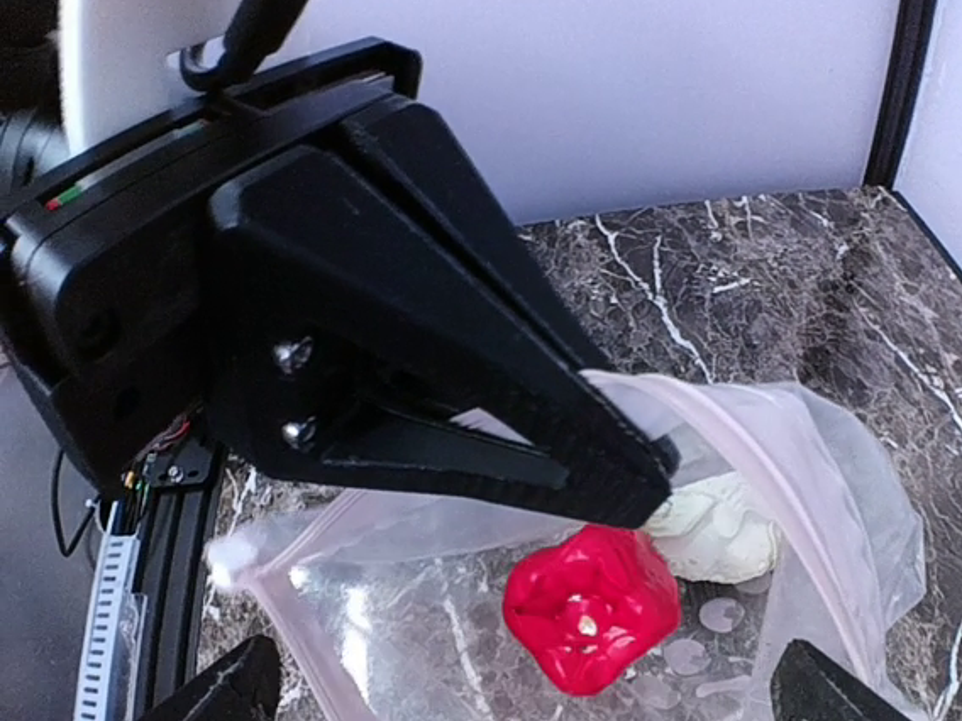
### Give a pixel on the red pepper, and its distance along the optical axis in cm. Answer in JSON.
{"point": [591, 606], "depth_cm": 22.4}

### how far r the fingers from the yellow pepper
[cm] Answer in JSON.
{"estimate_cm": null}

